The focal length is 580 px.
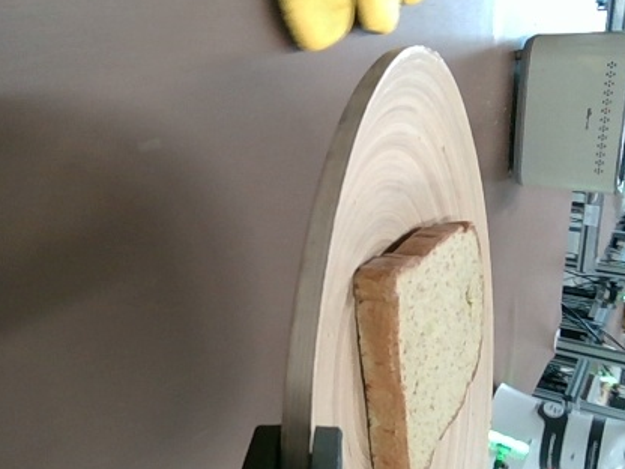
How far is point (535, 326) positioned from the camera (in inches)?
53.45

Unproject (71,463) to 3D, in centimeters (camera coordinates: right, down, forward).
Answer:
(-13.4, 12.7, 32.0)

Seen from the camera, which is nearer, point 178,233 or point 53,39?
point 53,39

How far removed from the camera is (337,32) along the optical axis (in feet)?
1.50

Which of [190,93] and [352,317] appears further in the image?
[190,93]

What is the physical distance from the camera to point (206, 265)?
0.40 metres

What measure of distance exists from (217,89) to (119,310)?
0.503 ft

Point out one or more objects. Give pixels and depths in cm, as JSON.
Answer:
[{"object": "plate", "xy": [410, 197], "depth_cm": 26.1}]

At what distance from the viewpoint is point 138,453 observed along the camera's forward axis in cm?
36.1

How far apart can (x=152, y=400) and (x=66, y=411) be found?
0.06 meters

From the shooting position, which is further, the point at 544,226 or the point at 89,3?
the point at 544,226

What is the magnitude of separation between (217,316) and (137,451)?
0.334 feet

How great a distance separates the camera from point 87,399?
32.5 cm

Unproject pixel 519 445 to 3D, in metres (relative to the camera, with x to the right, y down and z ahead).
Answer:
(0.381, 0.389, 1.040)

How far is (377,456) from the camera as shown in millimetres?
241

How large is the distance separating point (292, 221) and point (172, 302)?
0.14m

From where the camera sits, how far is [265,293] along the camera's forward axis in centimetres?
45.3

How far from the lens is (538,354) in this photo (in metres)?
1.44
